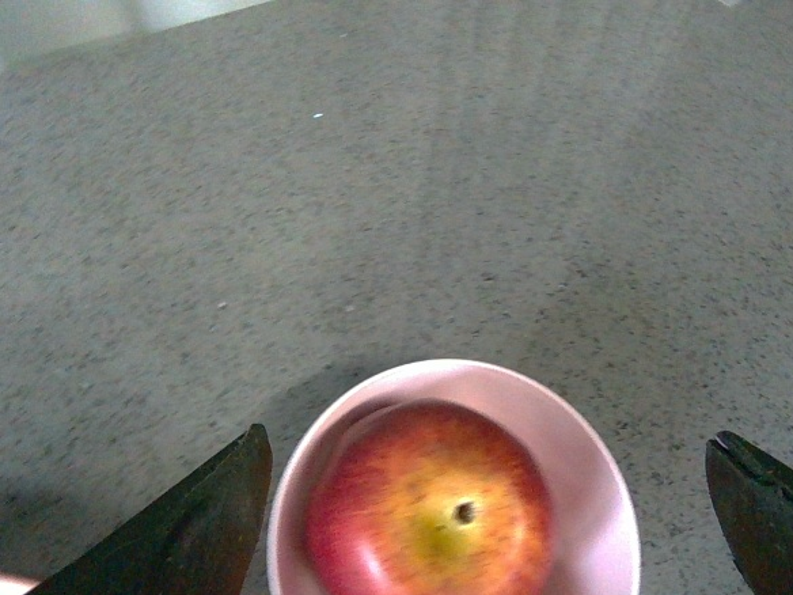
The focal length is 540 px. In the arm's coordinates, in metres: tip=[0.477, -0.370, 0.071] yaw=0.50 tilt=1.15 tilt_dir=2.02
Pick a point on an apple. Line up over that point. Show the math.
Apple: pixel (429, 535)
Where the gripper would land: (442, 523)
Error right in the picture ~ -0.003 m
Error up in the picture ~ -0.003 m
Picture right, in the arm's axes = (cos(yaw), sin(yaw)) = (cos(0.50), sin(0.50)) = (0.878, 0.479)
Picture up, in the arm's axes = (-sin(yaw), cos(yaw)) = (-0.479, 0.878)
Move = error right * picture right + error up * picture up = -0.003 * (0.878, 0.479) + (-0.003) * (-0.479, 0.878) = (-0.001, -0.004) m
Target = tip + move = (0.477, -0.370) + (-0.001, -0.004) = (0.476, -0.374) m
Distance to move = sqrt((-0.001)**2 + (-0.004)**2) = 0.004 m
Lined up already (within 0.02 m)? 0.004 < 0.02, so yes
